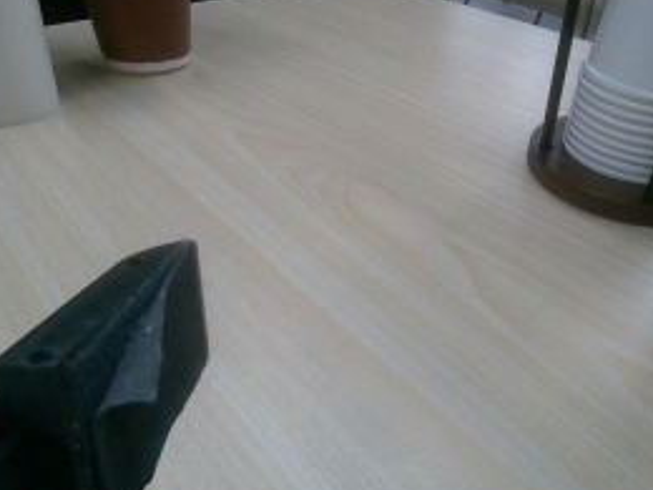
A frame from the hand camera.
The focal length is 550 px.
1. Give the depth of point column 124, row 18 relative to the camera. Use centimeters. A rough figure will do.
38 cm
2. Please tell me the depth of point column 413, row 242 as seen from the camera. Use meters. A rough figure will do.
0.25 m
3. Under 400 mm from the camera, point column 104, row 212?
yep
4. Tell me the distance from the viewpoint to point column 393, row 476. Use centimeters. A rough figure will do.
16 cm
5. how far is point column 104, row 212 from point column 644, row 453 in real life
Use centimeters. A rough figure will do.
25 cm
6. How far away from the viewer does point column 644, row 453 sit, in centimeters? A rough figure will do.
16 cm
